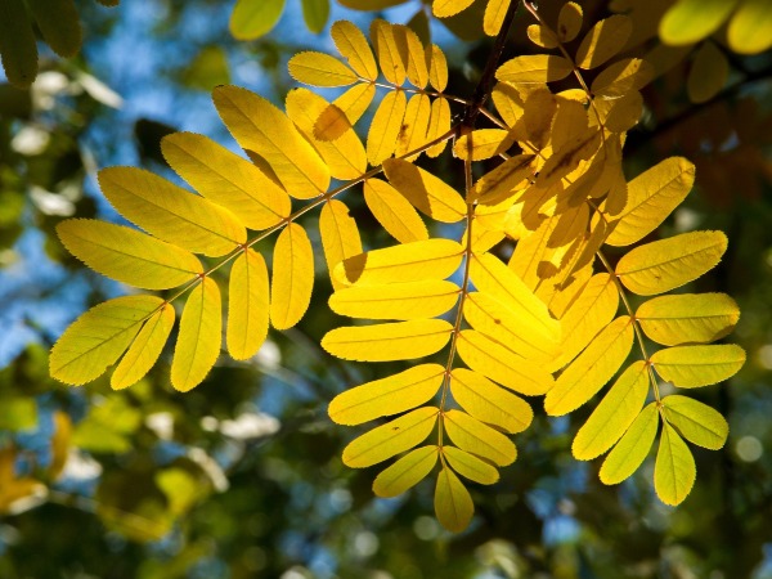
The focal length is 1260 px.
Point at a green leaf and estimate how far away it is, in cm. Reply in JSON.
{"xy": [673, 467], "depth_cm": 40.6}
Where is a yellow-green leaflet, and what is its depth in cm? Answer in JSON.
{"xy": [171, 211], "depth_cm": 39.1}
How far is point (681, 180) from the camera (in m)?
0.384
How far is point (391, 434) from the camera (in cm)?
41.3
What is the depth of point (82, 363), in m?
0.387
